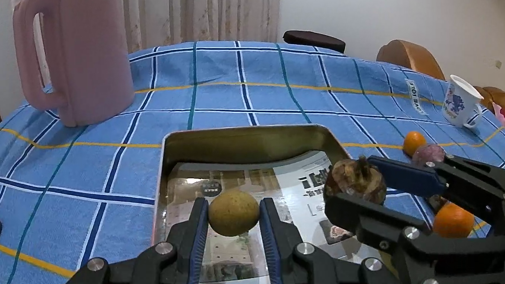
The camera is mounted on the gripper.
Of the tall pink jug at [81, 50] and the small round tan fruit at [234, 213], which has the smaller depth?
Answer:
It looks like the small round tan fruit is nearer.
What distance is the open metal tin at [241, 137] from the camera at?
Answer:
That's 20.1cm.
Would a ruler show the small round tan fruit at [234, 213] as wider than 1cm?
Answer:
Yes.
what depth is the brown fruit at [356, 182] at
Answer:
It's 10.7cm away.
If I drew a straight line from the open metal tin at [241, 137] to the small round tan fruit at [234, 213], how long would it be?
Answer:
Best guess: 10.3cm.
